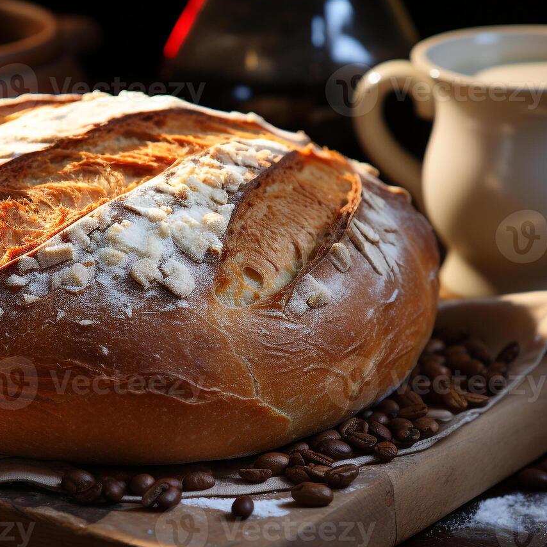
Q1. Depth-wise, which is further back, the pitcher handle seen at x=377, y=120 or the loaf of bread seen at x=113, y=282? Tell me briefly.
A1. It's the pitcher handle.

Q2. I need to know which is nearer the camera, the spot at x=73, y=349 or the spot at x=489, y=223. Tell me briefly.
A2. That's the spot at x=73, y=349.

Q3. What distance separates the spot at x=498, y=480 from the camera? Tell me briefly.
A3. Close to 57 cm.

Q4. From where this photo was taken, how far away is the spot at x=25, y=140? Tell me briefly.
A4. 57 cm or so.

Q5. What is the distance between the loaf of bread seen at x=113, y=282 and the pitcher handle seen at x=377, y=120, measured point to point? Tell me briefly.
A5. About 19 cm apart.

